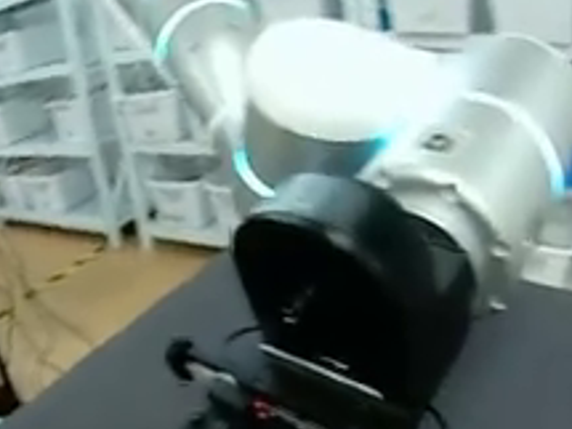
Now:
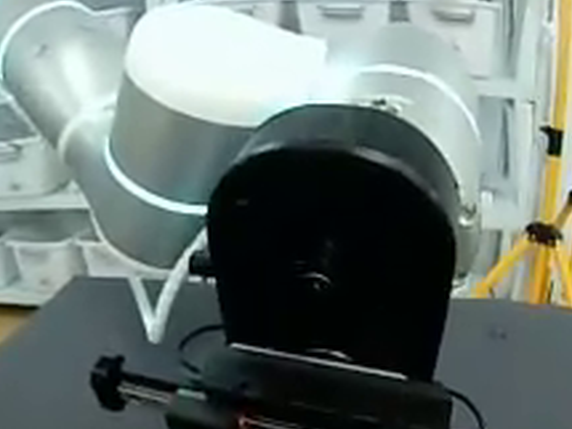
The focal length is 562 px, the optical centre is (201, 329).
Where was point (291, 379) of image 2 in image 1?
[293, 381]
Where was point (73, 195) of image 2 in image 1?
hidden
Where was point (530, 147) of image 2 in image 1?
out of view
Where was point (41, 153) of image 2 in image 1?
hidden
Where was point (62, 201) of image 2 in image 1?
hidden
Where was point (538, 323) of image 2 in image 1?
out of view
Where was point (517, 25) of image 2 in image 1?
out of view
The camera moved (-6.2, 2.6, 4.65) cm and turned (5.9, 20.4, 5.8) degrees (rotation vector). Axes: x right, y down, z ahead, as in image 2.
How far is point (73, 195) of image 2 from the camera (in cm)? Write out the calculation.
In image 1: hidden, so can't triangulate
Depth ≈ 194.7 cm
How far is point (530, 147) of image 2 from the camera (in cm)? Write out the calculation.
In image 1: out of view, so can't triangulate
Depth ≈ 156.3 cm
